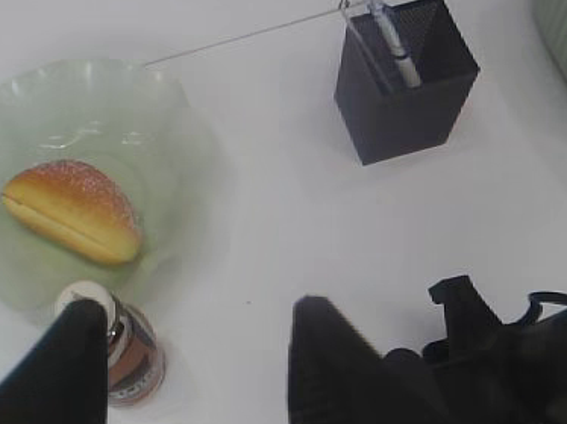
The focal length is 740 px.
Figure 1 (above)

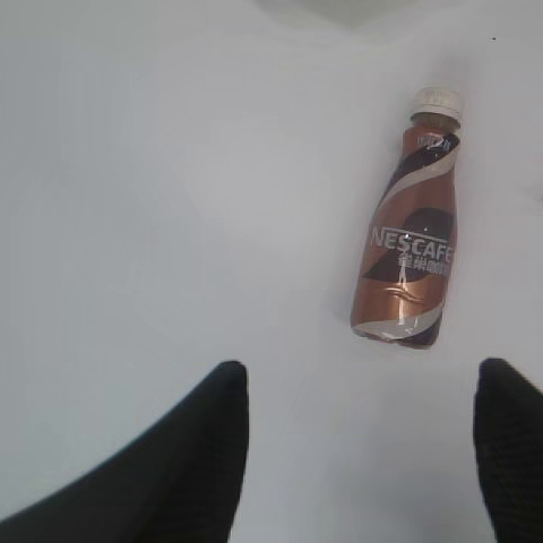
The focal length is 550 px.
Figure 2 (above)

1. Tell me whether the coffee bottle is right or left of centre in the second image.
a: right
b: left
a
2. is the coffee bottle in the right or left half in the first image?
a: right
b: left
b
